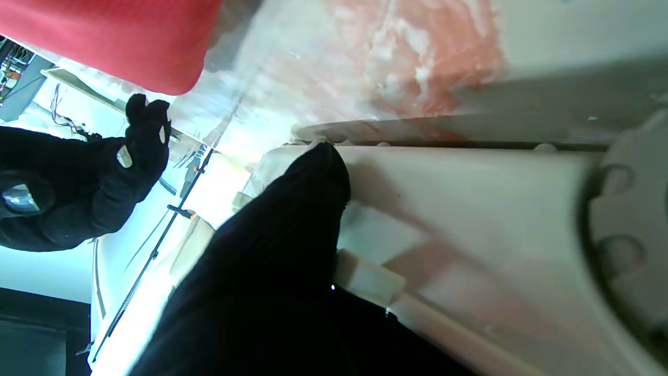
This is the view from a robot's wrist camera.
### Which sits in front relative to the camera, point (296, 73) or point (267, 262)?
point (267, 262)

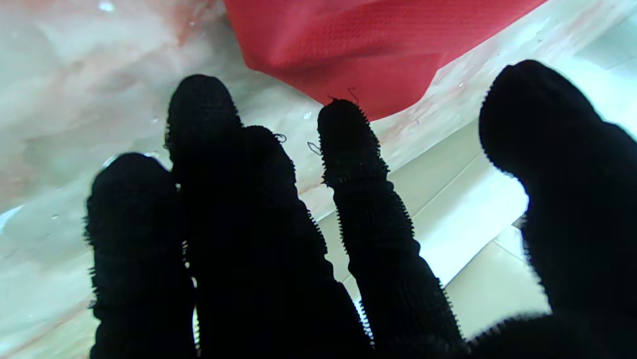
### Which sits in front relative to the camera, point (106, 289) or point (417, 125)?
point (106, 289)

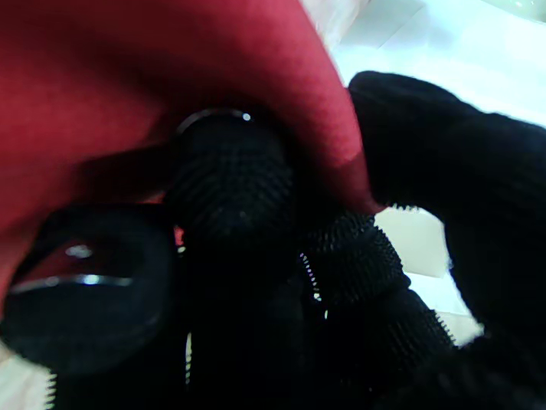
### Which sits in front relative to the camera, point (454, 182) or point (449, 48)?
point (454, 182)

